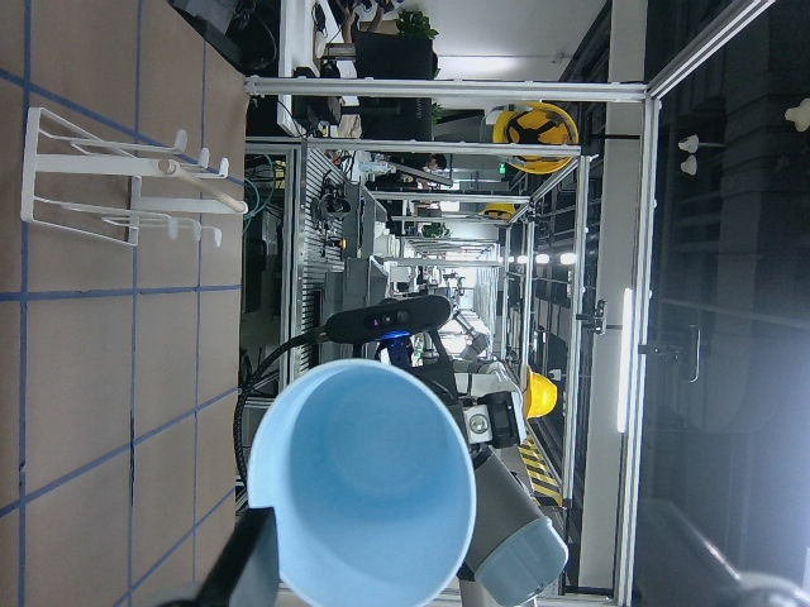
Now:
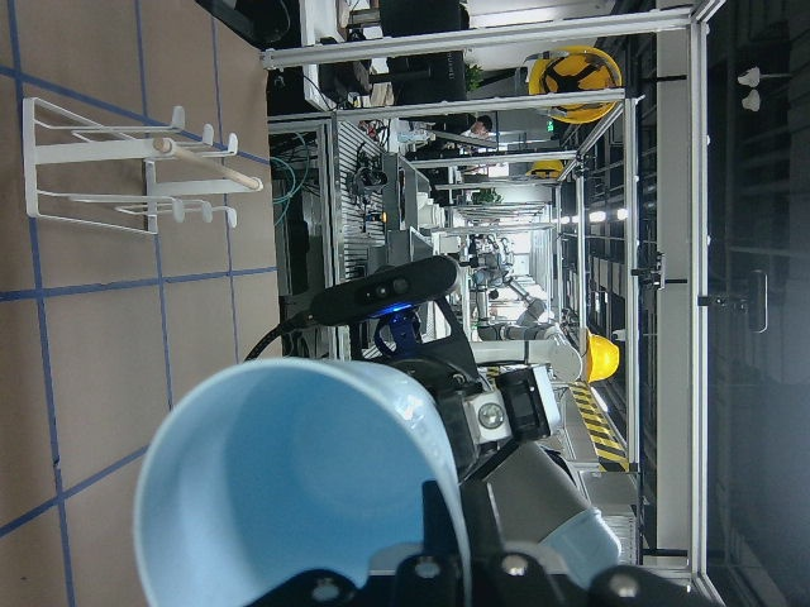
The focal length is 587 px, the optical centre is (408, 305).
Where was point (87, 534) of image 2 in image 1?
[44, 540]
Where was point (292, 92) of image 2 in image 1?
[263, 114]
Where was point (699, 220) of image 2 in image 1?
[643, 273]
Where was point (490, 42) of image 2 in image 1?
[461, 94]
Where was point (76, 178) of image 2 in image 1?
[69, 187]
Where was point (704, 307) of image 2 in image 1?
[642, 355]
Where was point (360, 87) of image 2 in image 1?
[331, 118]
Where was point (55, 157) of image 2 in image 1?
[54, 166]
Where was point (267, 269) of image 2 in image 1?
[232, 287]
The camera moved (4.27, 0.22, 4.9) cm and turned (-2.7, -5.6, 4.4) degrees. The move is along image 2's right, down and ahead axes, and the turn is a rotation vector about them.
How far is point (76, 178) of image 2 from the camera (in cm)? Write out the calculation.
Same point in image 1: (69, 187)
Lens distortion: small
Corrected for the turn = (69, 187) rotated by (2.7, 5.6, -4.4) degrees = (130, 188)
Disparity in x = 130 - 76 = 54 px
Pixels from centre = 130 - 408 = -278 px
Depth = (focal length * move right - pixels from centre * move ahead) / disparity = (587 * 4.27 - (-278) * 4.9) / 54 = (2506.49 - (-1362.2)) / 54 = 3868.69 / 54 = 71.6 cm
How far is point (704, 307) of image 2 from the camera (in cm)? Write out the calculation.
Same point in image 1: (642, 355)
Lens distortion: small
Corrected for the turn = (642, 355) rotated by (2.7, 5.6, -4.4) degrees = (713, 308)
Disparity in x = 713 - 704 = 9 px, too small to triangulate
Depth by eye ≈ 122.4 cm
